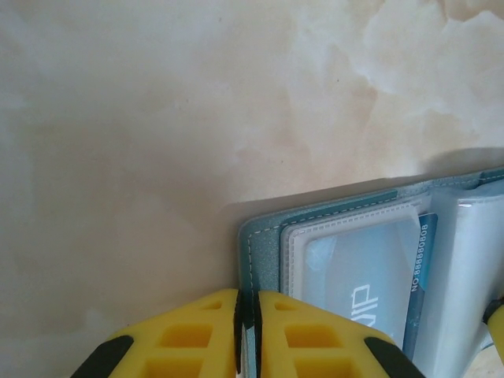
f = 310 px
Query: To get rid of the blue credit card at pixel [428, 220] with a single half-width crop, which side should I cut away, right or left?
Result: right
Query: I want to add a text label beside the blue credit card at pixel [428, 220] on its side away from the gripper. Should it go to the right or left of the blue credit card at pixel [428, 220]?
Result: right
